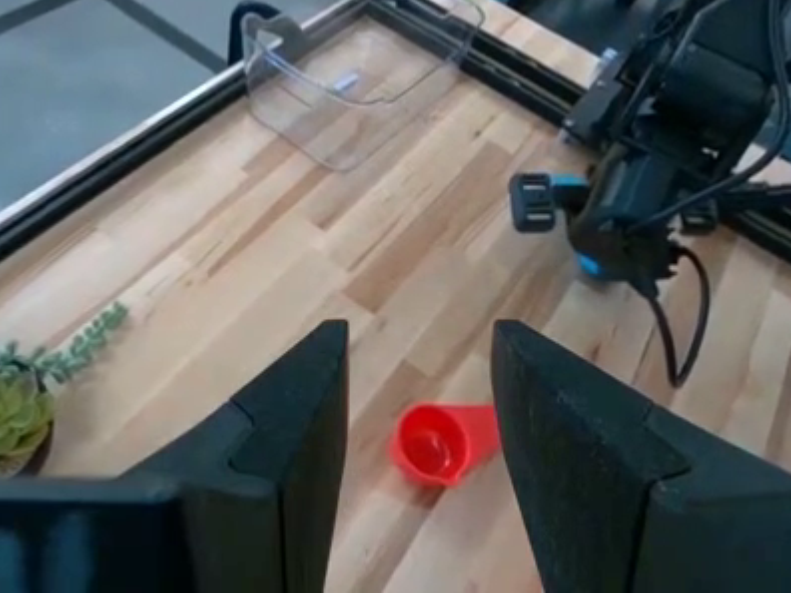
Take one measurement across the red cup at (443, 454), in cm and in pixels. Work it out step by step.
Real size ≈ 6.0 cm
Edges: (443, 486), (445, 406)
Apparent size = √((445 − 443)² + (486 − 406)²) = 80 px
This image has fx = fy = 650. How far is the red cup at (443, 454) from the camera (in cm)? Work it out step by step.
Depth = focal length × real size ÷ apparent size = 650 × 6.0 ÷ 80 = 48.8 cm
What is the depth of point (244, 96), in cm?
72.4
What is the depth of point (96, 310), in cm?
53.7
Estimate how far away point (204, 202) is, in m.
0.627
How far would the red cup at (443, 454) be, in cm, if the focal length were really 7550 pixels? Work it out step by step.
Depth = focal length × real size ÷ apparent size = 7550 × 6.0 ÷ 80 = 566.2 cm
